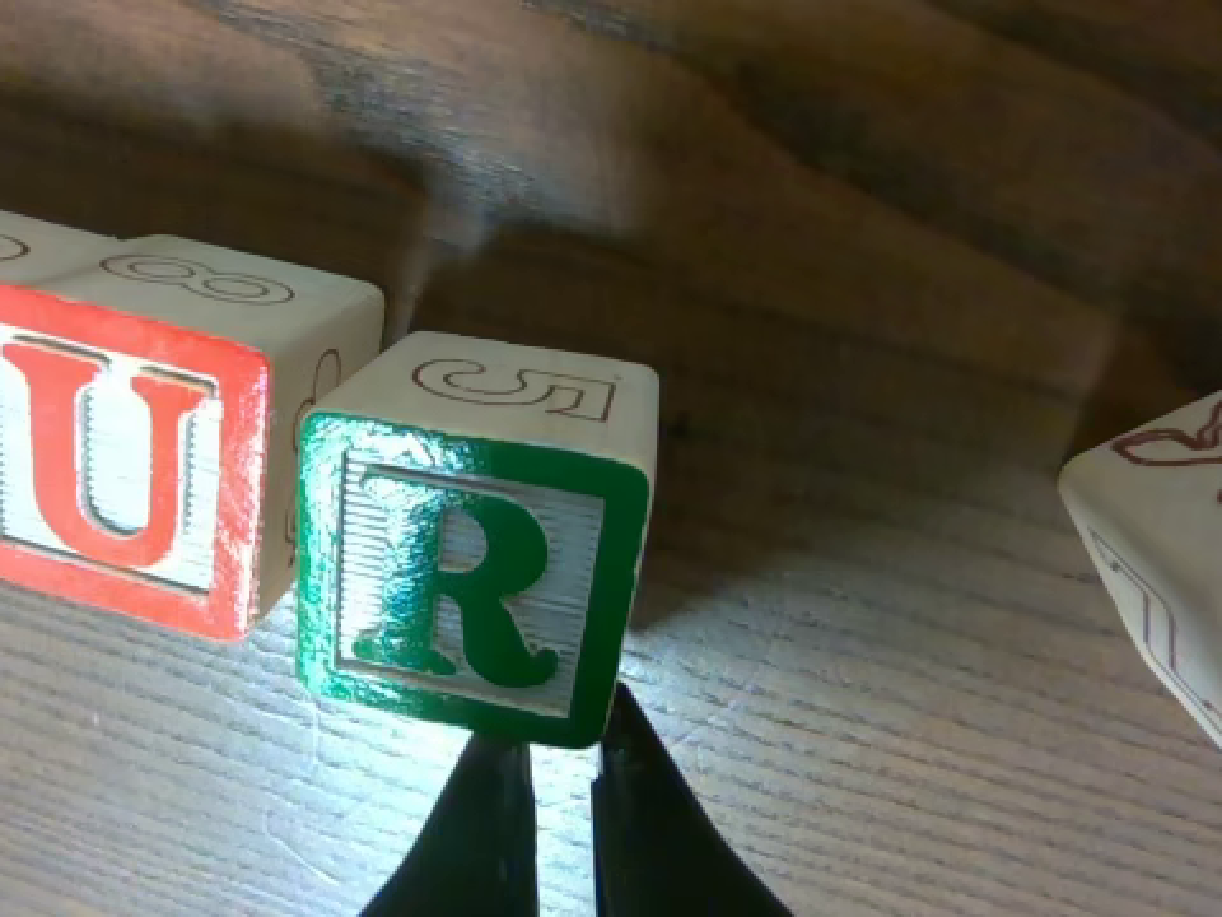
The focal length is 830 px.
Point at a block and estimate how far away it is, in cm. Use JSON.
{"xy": [479, 447], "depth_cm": 6.7}
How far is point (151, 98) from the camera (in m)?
0.09
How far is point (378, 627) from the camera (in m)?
0.07
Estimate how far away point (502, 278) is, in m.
0.09
